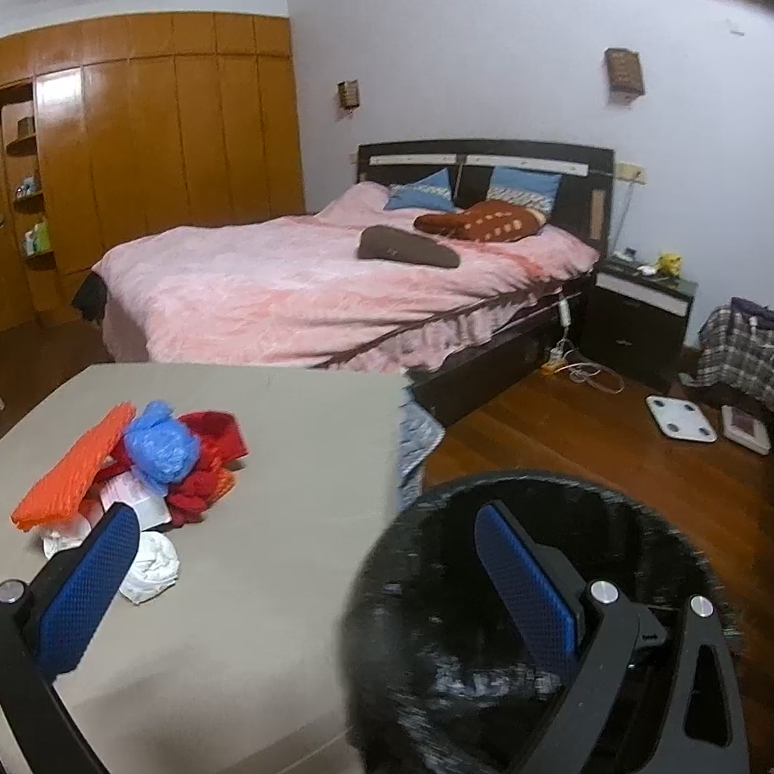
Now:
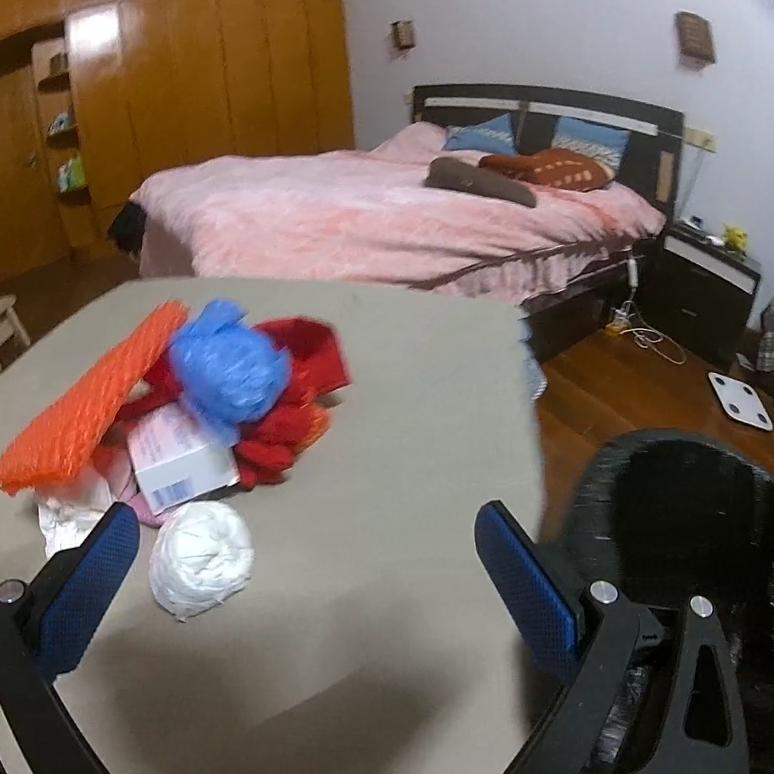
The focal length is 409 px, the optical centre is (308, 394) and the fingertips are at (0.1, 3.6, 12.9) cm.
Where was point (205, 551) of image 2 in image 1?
[147, 559]
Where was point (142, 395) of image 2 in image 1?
[109, 465]
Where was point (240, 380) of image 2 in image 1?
[166, 457]
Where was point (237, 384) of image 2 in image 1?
[164, 459]
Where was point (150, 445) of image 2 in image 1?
[115, 498]
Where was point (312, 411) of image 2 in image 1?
[220, 474]
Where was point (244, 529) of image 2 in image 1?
[172, 548]
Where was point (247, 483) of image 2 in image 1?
[177, 522]
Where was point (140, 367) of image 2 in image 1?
[106, 448]
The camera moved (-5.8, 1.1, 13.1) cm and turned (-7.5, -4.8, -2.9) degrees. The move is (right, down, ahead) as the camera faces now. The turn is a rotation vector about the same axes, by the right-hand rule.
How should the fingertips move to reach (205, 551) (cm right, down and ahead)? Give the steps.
Same point in image 1: (147, 559)
Lens distortion: too large to triangulate
Depth ≈ 17.3 cm
Right of the camera ≈ -4.7 cm
Down from the camera ≈ 7.2 cm
From the fingertips = (right, down, depth) - fingertips = (-4.7, 7.2, 17.3) - (0.1, 3.6, 12.9) = (-4.8, 3.6, 4.4) cm
Would the fingertips close on that exact spot? no
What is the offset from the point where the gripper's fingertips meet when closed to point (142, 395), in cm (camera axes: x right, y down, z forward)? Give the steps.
Same point in image 1: (109, 465)
Lens distortion: too large to triangulate
Depth ≈ 27.0 cm
Right of the camera ≈ -11.6 cm
Down from the camera ≈ 0.1 cm
From the fingertips = (right, down, depth) - fingertips = (-11.6, 0.1, 27.0) - (0.1, 3.6, 12.9) = (-11.7, -3.5, 14.1) cm
Would the fingertips close on that exact spot? no
